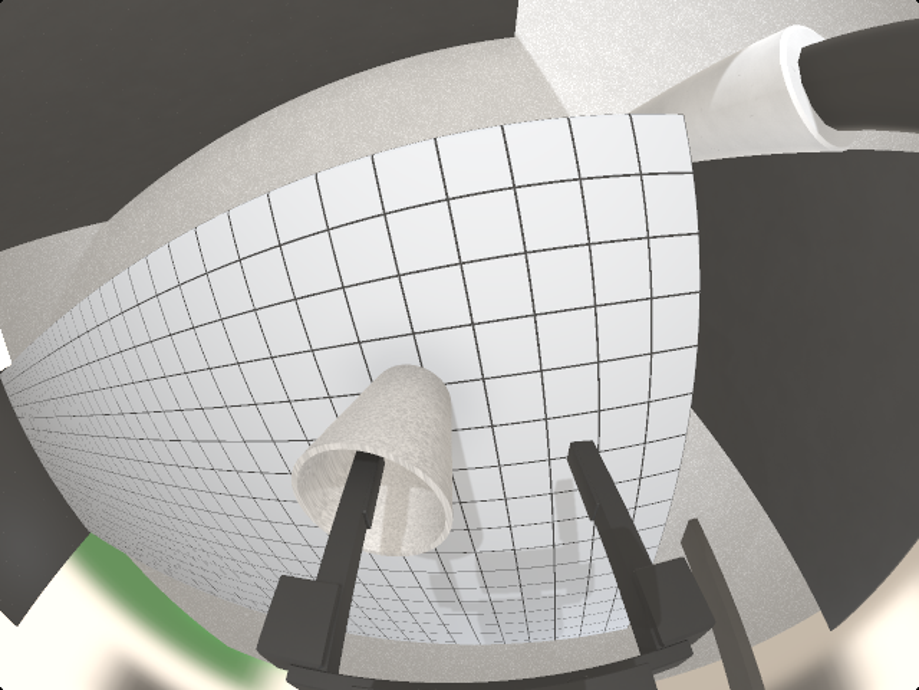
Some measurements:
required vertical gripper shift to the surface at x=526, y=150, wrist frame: 14cm up
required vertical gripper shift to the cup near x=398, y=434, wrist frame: 2cm up
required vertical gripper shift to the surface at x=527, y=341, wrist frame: 3cm up
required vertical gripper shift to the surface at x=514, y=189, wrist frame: 11cm up
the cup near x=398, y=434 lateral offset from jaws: 3cm to the left
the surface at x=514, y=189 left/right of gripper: right
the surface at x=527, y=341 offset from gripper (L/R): 3cm to the right
